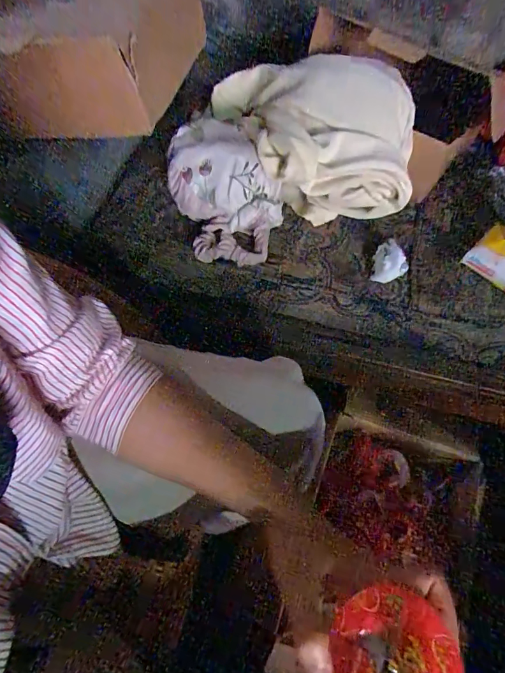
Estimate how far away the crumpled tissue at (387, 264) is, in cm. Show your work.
Endpoints: (389, 238), (389, 282)
Physical span: about 6.0 cm
Span in pixels = 282 - 238 = 44 px
Focal length: about 390 px
Distance from the camera = focal length * physical span / span in pixels = 390 * 6.0 / 44 = 53.2 cm
